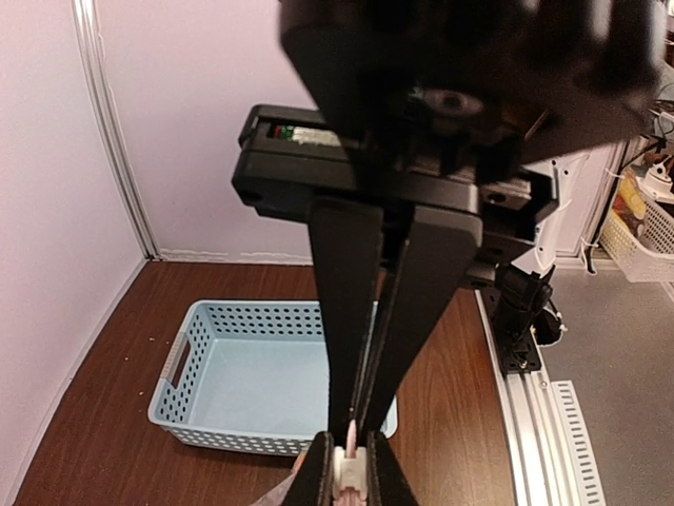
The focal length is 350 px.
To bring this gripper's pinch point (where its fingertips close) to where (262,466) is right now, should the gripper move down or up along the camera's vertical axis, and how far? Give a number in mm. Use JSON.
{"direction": "down", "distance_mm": 202}

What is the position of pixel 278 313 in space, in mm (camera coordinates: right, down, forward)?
(-100, 73, 514)

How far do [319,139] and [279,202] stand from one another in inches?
0.86

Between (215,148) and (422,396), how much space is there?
56.1cm

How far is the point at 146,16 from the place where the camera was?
18.15 inches

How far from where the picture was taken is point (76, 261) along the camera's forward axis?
1.740 ft

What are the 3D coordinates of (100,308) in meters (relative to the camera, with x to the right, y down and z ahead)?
(-0.498, 0.089, 0.597)

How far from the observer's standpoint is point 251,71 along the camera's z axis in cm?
52.9

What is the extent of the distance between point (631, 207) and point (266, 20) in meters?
0.886

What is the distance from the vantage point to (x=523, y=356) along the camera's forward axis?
1.614ft

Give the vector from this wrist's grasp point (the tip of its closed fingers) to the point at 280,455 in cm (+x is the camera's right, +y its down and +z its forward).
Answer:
(-8.5, 19.1, 30.9)

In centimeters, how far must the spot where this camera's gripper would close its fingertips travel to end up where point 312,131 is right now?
9.1

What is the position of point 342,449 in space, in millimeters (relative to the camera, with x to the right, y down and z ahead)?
(-1, 53, 92)

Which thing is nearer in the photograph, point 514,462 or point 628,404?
point 514,462

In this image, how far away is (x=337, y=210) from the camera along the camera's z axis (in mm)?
90

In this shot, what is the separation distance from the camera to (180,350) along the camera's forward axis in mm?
441

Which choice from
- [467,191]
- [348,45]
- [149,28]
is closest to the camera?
[348,45]

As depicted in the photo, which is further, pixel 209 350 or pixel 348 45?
pixel 209 350

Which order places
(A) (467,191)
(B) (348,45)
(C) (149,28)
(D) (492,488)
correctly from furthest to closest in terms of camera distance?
(C) (149,28), (D) (492,488), (A) (467,191), (B) (348,45)

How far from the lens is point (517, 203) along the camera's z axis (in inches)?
3.97

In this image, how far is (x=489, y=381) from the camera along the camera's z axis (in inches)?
18.85

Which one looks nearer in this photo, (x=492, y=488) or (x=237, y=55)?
(x=492, y=488)

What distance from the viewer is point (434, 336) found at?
0.552m

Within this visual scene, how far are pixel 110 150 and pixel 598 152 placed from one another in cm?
99.0

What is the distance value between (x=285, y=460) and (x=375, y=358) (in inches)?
15.23

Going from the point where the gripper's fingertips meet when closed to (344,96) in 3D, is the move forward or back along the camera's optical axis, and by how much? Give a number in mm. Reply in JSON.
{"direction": "back", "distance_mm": 45}

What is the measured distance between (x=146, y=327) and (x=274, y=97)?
1.537ft
